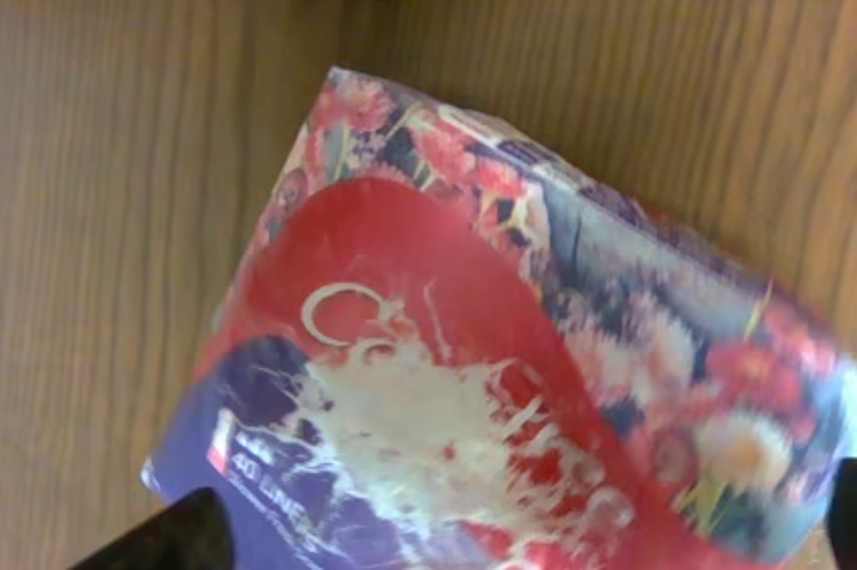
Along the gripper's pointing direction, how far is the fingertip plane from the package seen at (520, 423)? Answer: 3 centimeters
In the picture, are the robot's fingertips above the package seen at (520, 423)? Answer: no
